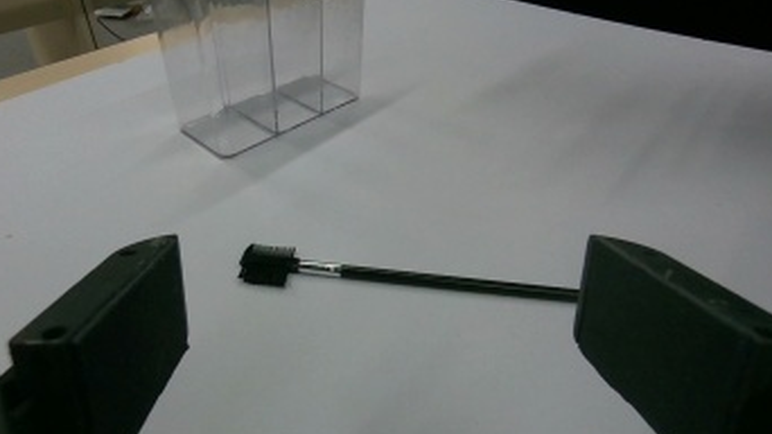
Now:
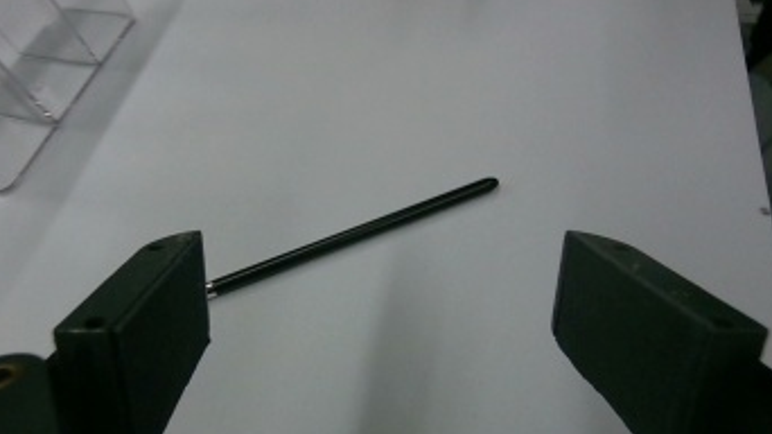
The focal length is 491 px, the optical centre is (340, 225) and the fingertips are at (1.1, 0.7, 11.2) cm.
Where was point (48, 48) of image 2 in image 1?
[293, 92]
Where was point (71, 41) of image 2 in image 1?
[313, 93]
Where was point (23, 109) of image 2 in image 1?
[262, 117]
